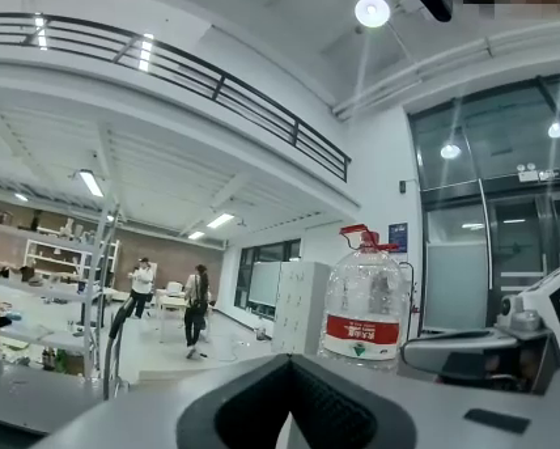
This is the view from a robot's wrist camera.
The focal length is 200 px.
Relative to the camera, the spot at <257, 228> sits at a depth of 220in.
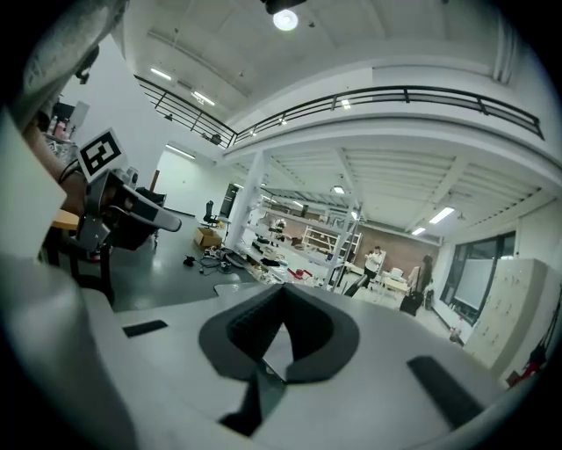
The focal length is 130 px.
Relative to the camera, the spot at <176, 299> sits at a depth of 39in.
